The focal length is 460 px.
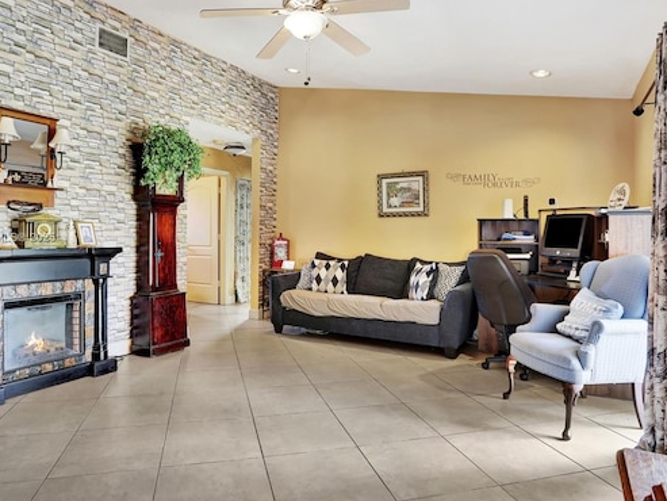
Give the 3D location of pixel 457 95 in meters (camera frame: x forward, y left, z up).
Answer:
(5.56, -1.50, 1.88)

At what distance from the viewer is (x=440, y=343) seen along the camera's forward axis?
4581 millimetres

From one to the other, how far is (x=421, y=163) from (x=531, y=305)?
8.49 feet

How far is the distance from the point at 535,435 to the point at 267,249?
14.1 feet

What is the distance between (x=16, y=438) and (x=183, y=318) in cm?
216

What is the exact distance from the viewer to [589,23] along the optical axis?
354cm

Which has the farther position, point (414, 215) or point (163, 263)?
point (414, 215)

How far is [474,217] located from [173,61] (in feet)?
12.6

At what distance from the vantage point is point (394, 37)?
13.3ft

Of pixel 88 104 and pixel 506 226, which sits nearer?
pixel 88 104

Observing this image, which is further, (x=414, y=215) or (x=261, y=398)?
(x=414, y=215)

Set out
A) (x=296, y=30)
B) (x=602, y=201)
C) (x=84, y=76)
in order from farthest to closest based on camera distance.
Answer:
(x=602, y=201), (x=84, y=76), (x=296, y=30)

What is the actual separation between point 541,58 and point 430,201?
1.99m

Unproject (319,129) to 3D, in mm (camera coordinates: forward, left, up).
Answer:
(6263, 193, 1673)

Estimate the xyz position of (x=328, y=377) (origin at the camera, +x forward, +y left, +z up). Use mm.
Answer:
(3877, 51, -1060)

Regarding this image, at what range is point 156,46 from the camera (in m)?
4.58

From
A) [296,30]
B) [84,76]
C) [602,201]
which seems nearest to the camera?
[296,30]

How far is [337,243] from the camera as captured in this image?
246 inches

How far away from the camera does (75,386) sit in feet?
11.5

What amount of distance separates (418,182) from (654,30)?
2718mm

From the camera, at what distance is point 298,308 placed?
5.45 m

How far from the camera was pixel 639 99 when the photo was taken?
4755mm

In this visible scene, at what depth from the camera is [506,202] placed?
517 centimetres
